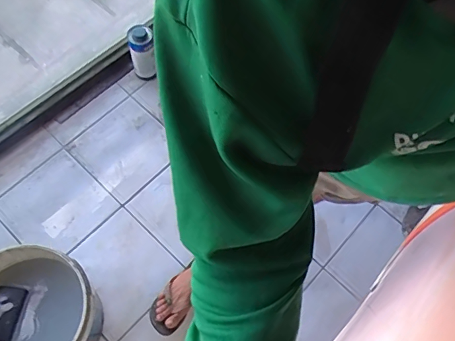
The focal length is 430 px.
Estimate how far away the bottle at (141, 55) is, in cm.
145.5
